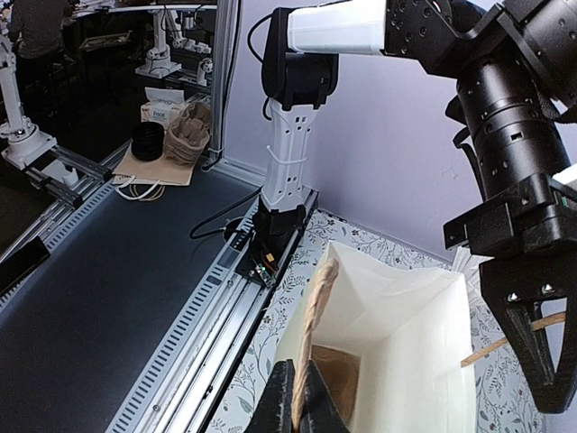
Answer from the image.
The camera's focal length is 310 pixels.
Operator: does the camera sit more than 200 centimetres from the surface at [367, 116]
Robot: no
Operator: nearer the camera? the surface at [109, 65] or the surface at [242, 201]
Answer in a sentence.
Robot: Measured from the camera, the closer of the surface at [109, 65] and the surface at [242, 201] is the surface at [242, 201].
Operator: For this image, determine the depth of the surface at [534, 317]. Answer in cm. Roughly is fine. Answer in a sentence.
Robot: The photo places the surface at [534, 317] at a depth of 12 centimetres.
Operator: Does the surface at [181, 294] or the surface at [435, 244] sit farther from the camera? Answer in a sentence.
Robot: Between the surface at [181, 294] and the surface at [435, 244], the one lying at greater depth is the surface at [435, 244].
